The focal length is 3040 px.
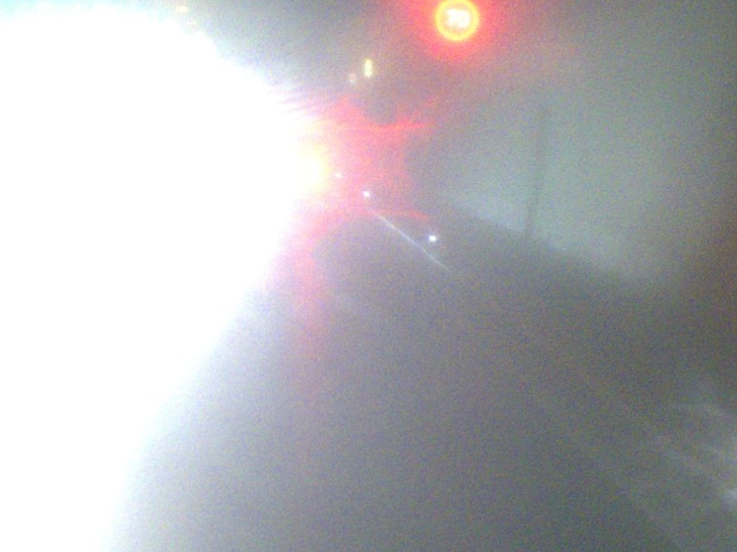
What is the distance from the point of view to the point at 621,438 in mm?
14423

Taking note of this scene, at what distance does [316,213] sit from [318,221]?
141 millimetres

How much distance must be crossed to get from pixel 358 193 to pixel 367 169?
1.08 ft

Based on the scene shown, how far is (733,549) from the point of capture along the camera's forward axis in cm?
1090

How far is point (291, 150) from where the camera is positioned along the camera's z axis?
34892 mm

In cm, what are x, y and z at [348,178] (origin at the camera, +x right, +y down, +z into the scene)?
(-22, -111, 3483)

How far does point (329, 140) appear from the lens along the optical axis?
115 ft

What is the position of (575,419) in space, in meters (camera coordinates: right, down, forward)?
(1.07, 0.73, 15.76)

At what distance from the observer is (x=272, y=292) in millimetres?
34994

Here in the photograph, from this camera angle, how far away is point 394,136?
114 ft

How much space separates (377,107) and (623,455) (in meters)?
21.2

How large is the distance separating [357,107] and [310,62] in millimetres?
751

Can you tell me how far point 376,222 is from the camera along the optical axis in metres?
34.9

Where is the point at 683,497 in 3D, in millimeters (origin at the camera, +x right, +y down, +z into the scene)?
(1285, 897, 12466)

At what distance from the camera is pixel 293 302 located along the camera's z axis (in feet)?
114

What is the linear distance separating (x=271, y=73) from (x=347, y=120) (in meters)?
1.03

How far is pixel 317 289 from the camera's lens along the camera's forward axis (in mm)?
34946

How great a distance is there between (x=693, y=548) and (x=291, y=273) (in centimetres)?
2395
